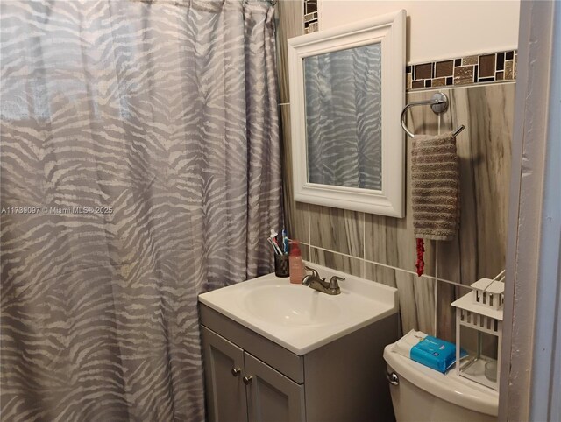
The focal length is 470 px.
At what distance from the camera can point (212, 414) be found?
6.18ft

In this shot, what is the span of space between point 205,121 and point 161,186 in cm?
30

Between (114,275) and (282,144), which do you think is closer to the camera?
(114,275)

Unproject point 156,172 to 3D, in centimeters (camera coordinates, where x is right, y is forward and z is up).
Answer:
(-45, 168, 14)

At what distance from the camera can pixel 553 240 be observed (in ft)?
1.67

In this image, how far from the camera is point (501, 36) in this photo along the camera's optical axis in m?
1.21

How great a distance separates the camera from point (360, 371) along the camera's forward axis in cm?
152

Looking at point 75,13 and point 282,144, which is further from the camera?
point 282,144

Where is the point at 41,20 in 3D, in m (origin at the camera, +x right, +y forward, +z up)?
(-0.72, 1.41, 0.58)

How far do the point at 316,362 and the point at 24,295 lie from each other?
94cm

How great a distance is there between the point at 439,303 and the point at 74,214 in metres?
1.21

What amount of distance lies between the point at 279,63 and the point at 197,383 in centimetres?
133

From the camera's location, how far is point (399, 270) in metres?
1.59

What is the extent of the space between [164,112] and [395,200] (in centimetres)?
86

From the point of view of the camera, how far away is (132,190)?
163 cm

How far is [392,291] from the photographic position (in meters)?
1.60

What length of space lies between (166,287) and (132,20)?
3.11 ft

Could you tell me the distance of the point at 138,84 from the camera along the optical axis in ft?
5.25

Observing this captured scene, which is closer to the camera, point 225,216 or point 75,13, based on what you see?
point 75,13

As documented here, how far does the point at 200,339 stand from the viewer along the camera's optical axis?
1.85 meters

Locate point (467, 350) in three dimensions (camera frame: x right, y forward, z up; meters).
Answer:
(0.56, 1.39, -0.42)
